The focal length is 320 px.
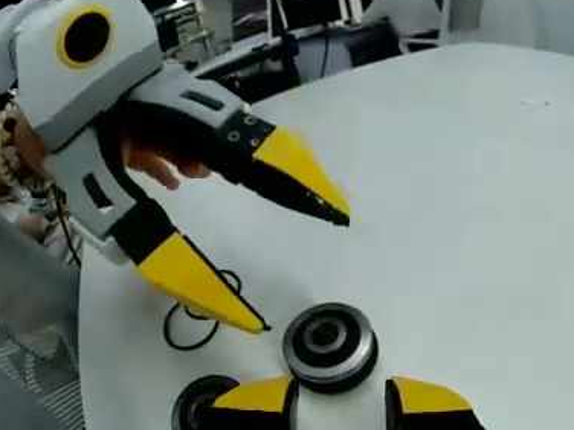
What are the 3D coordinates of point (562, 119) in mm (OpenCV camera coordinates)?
(333, -123, 278)

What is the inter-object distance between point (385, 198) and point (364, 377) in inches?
5.92

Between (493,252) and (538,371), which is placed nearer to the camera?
(538,371)

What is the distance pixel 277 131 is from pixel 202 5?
5678 millimetres

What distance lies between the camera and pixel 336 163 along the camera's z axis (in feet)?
1.026

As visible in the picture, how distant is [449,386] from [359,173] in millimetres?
208

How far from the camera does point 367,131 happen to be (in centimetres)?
36.2

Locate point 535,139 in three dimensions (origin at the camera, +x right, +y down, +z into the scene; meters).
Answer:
(0.253, -0.082, 0.256)

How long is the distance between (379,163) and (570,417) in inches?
10.16

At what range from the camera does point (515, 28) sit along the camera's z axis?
4.841ft

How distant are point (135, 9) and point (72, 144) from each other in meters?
0.067

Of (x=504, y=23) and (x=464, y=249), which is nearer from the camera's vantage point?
(x=464, y=249)

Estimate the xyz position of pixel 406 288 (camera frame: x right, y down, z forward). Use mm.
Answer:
(66, 42, 168)

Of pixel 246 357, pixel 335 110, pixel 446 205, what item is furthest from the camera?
pixel 335 110

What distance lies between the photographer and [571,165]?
206mm

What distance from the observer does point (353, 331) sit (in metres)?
0.134

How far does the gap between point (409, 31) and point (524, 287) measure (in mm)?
2006

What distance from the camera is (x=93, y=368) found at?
0.180 meters

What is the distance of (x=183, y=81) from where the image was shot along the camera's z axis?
0.484ft

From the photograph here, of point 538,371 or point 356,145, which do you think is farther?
point 356,145

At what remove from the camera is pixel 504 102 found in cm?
35.2

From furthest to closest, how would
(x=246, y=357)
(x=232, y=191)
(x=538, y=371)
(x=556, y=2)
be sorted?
1. (x=556, y=2)
2. (x=232, y=191)
3. (x=246, y=357)
4. (x=538, y=371)

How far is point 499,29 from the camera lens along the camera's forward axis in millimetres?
1521
